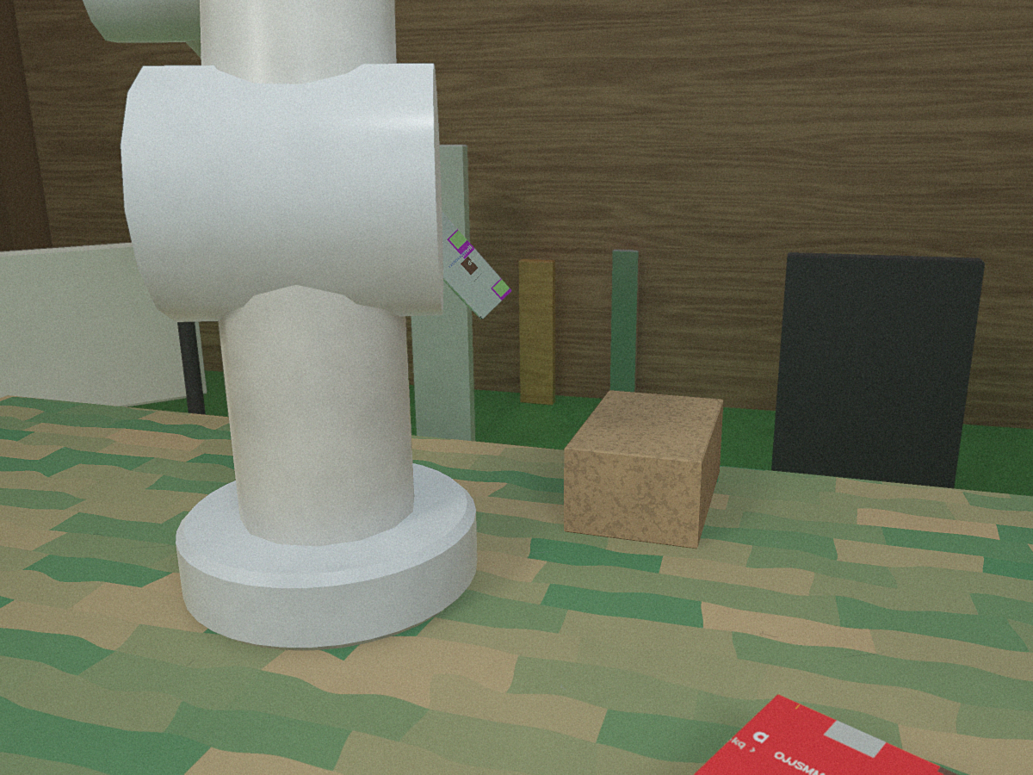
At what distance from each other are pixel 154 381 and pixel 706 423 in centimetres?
123.3

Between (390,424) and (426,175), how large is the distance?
11.1 centimetres

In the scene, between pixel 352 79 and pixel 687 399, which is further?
pixel 687 399

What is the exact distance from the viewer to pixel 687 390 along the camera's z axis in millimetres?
3342

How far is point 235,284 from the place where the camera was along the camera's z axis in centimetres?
34.8

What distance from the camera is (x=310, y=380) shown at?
1.189 ft

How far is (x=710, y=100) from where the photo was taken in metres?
3.037

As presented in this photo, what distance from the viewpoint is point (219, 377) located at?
3792mm

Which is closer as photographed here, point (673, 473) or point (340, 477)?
point (340, 477)

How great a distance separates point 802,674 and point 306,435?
0.718ft

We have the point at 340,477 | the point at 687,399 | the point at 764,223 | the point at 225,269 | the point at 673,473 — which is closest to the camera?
the point at 225,269

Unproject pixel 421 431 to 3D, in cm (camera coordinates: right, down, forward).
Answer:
(-30.8, 14.4, 290.9)

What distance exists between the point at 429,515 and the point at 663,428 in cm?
14.5

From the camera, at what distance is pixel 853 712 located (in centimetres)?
32.7

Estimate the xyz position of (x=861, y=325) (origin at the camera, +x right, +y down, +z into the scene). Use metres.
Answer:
(0.829, -0.148, 2.159)

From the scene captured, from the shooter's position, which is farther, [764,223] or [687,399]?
[764,223]

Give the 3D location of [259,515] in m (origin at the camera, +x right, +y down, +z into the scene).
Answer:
(-0.111, 0.055, 0.388)

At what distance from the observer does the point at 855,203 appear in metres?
3.004

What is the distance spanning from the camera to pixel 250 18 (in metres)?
0.342

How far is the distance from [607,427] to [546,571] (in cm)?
9.4

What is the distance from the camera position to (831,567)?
43.2cm

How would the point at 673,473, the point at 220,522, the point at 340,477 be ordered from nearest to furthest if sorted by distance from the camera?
the point at 340,477 < the point at 220,522 < the point at 673,473

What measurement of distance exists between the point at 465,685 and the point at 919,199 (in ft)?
9.902
